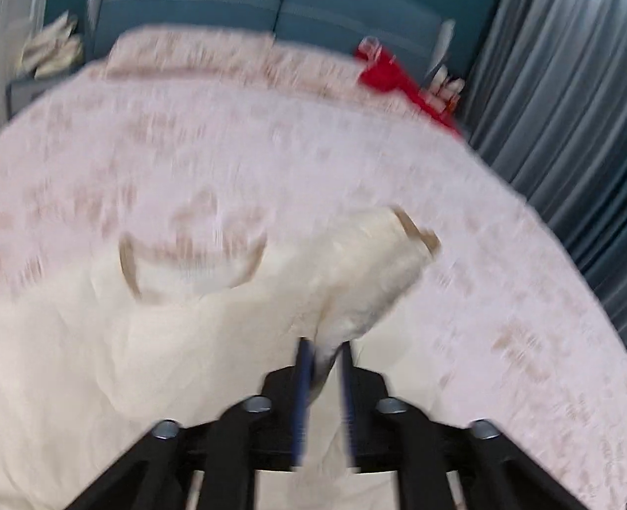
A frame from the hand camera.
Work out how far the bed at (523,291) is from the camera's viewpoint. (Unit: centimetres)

53.7

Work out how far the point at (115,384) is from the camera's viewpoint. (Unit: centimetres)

20.7

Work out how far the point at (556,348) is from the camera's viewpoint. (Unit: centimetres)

43.8

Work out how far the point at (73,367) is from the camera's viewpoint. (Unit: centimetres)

21.1

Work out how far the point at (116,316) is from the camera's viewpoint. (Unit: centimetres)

24.6

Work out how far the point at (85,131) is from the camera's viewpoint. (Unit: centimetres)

50.1

